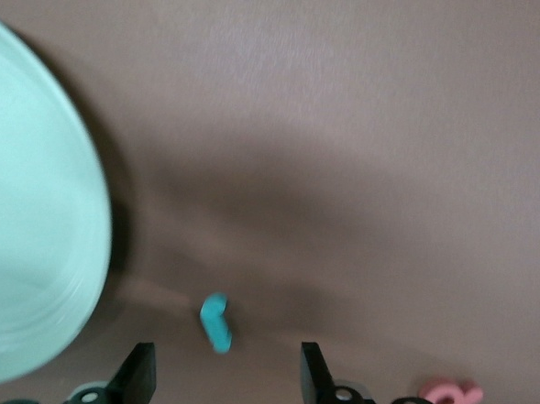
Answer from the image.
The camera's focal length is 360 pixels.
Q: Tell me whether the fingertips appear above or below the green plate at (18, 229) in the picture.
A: below
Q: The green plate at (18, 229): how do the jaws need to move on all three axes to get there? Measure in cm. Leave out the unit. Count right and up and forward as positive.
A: (-11.1, 5.7, 2.7)
